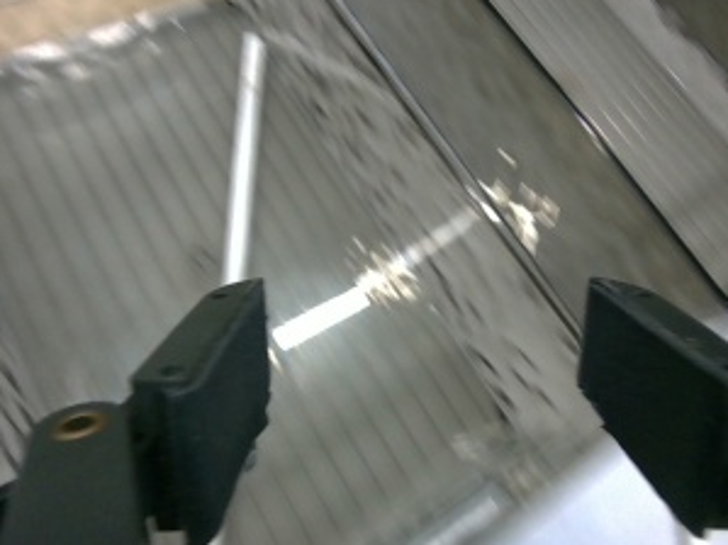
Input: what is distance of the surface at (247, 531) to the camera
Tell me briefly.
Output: The depth is 185 mm.
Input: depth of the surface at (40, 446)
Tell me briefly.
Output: Approximately 64 mm.
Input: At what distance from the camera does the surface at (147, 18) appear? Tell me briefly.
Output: The camera is 260 mm from the surface at (147, 18).
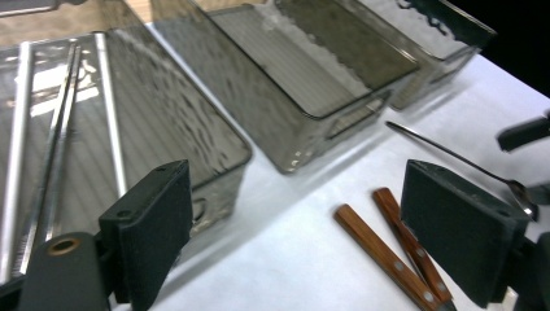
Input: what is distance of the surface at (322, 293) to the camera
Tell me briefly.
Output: The depth is 201 mm.
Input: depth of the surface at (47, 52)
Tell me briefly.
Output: Approximately 271 mm.
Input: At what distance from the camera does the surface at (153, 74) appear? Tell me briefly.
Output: The camera is 239 mm from the surface at (153, 74).
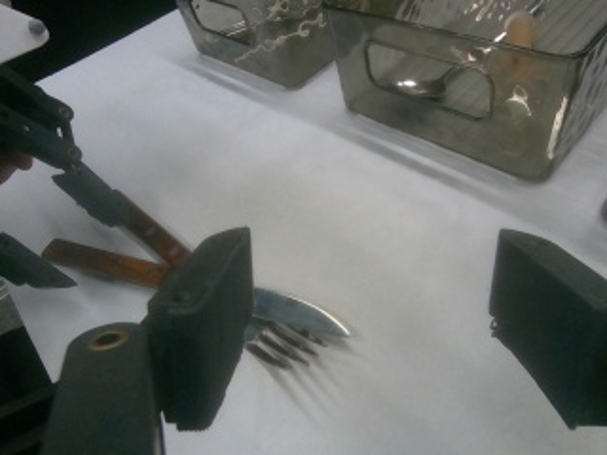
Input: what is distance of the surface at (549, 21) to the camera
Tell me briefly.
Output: The depth is 314 mm.
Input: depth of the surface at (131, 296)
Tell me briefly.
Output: Approximately 239 mm.
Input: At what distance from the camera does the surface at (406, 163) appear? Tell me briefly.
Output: The camera is 253 mm from the surface at (406, 163).
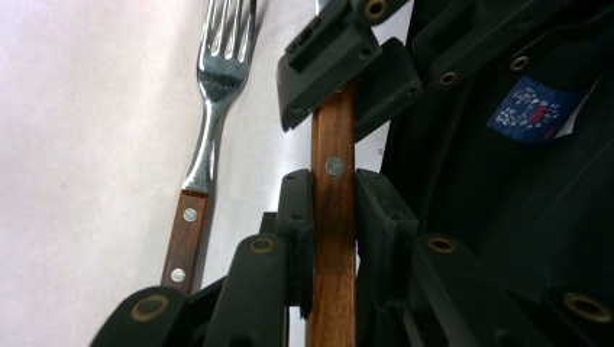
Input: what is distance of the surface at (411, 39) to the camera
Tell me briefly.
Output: The depth is 174 mm.
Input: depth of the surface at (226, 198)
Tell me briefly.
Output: Approximately 151 mm.
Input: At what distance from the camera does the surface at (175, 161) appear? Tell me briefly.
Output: The camera is 147 mm from the surface at (175, 161).
